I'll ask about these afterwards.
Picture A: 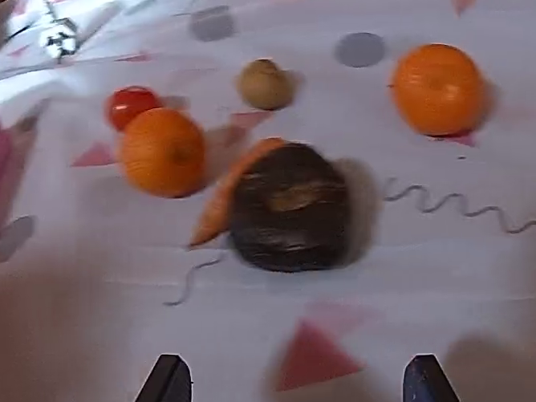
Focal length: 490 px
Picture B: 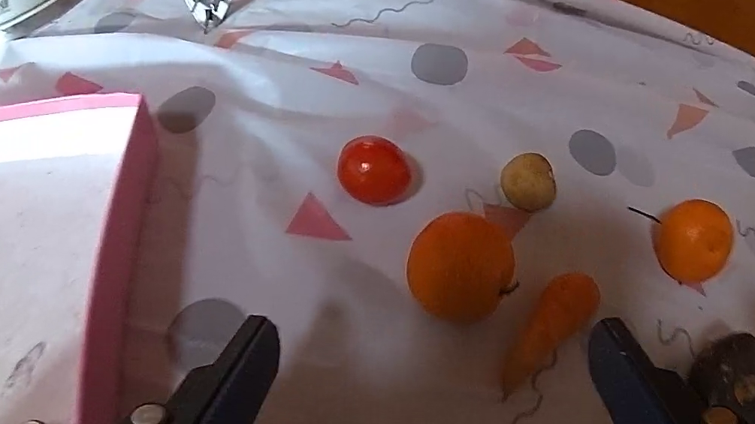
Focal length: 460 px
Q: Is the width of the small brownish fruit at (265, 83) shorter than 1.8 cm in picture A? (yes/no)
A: no
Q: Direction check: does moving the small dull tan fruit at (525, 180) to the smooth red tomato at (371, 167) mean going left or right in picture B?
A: left
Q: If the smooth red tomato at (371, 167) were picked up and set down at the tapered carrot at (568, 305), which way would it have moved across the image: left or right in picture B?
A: right
